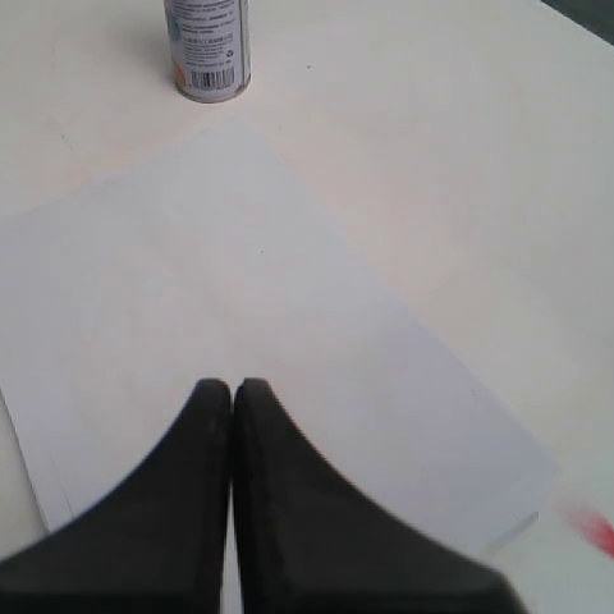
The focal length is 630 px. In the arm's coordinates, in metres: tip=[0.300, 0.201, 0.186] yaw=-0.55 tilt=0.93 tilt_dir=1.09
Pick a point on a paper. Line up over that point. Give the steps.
Paper: pixel (196, 265)
Going straight down, the gripper lands at: (254, 591)
Gap right in the picture ≈ -0.032 m
Gap up in the picture ≈ 0.181 m
Picture right, in the arm's axes = (cos(yaw), sin(yaw)) = (cos(-0.55), sin(-0.55)) = (0.853, -0.523)
Picture up, in the arm's axes = (-sin(yaw), cos(yaw)) = (0.523, 0.853)
Move = gap right × picture right + gap up × picture up = -0.032 × (0.853, -0.523) + 0.181 × (0.523, 0.853) = (0.067, 0.171) m
Goal = tip + move = (0.300, 0.201) + (0.067, 0.171) = (0.367, 0.372) m
Length of the move = √(0.067² + 0.171²) = 0.184 m
Lined up to begin with (within 0.02 m)? 0.184 ≥ 0.02, so no
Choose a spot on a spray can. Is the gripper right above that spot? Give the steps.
Spray can: pixel (207, 31)
Going straight down, the gripper lands at: (254, 591)
Gap right in the picture ≈ -0.023 m
Gap up in the picture ≈ 0.336 m
Picture right, in the arm's axes = (cos(yaw), sin(yaw)) = (cos(-0.55), sin(-0.55)) = (0.853, -0.523)
Picture up, in the arm's axes = (-sin(yaw), cos(yaw)) = (0.523, 0.853)
Move = gap right × picture right + gap up × picture up = -0.023 × (0.853, -0.523) + 0.336 × (0.523, 0.853) = (0.156, 0.299) m
Goal = tip + move = (0.300, 0.201) + (0.156, 0.299) = (0.456, 0.500) m
Length of the move = √(0.156² + 0.299²) = 0.337 m
Lined up (within 0.02 m)? 0.337 ≥ 0.02, so no
